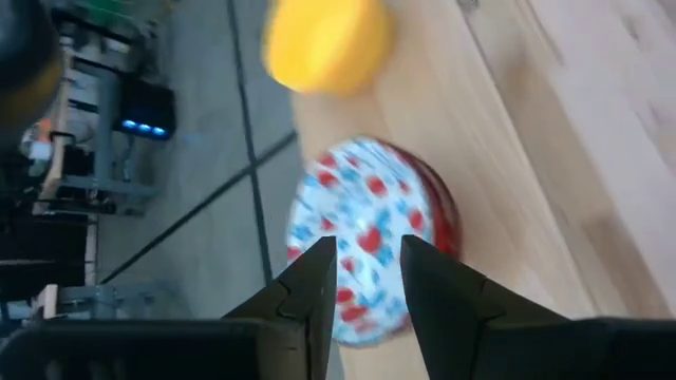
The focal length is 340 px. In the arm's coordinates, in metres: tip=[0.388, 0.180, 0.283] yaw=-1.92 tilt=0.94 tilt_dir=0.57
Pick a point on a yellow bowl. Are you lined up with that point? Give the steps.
Yellow bowl: at (306, 51)
Where the gripper would land if lowered straight down: (532, 251)
Offset right in the picture ~ -0.179 m
Offset up in the picture ~ 0.198 m
Picture right, in the arm's axes = (cos(yaw), sin(yaw)) = (cos(-1.92), sin(-1.92)) = (-0.342, -0.940)
Picture up, in the arm's axes = (-sin(yaw), cos(yaw)) = (0.940, -0.342)
Move = offset right * picture right + offset up * picture up = -0.179 * (-0.342, -0.940) + 0.198 * (0.940, -0.342) = (0.247, 0.101) m
New position = tip + move = (0.388, 0.180) + (0.247, 0.101) = (0.635, 0.281) m
Length of the move = sqrt(0.247**2 + 0.101**2) = 0.267 m
Lined up (within 0.02 m)? 0.267 >= 0.02, so no
